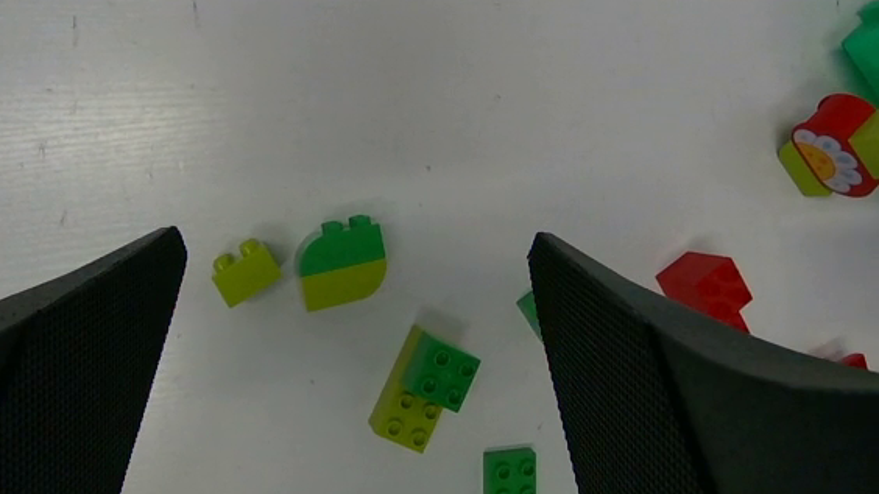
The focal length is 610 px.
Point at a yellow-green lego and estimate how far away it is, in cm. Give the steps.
Pixel: (240, 279)
Edges: (216, 287), (270, 255)
Size in the image = sqrt((270 - 216)^2 + (287 - 255)^2) = 63 px
Real size ≈ 3.1 cm
Distance from the camera = focal length * real size / size in the image = 610 * 3.1 / 63 = 30.0 cm
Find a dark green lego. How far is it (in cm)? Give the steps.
Pixel: (510, 468)
Edges: (483, 492), (535, 492)
Size in the image = 535 - 483 = 52 px
Real size ≈ 3.3 cm
Distance from the camera = focal length * real size / size in the image = 610 * 3.3 / 52 = 38.7 cm
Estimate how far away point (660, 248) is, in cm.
40.6
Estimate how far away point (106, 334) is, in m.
0.11
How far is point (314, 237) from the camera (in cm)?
33.8
